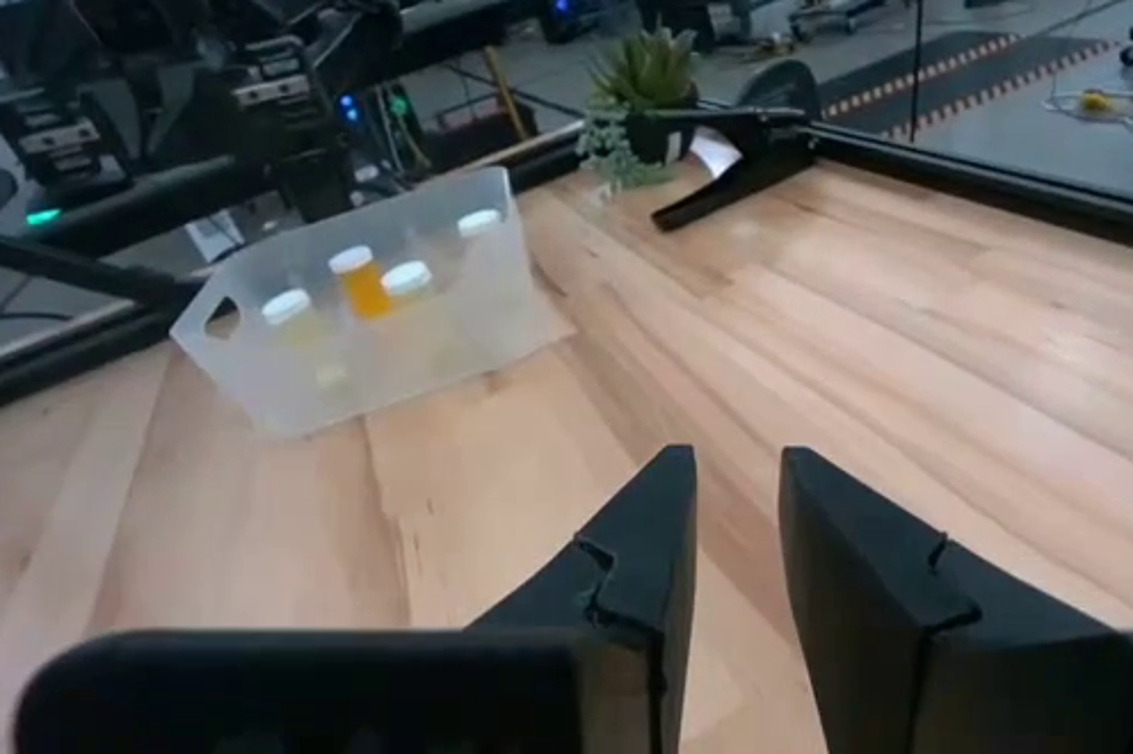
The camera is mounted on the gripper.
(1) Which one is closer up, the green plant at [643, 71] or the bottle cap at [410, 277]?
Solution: the bottle cap
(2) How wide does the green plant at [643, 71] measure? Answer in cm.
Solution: 8.9 centimeters
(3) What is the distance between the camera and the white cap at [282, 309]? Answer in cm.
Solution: 41.9 centimeters
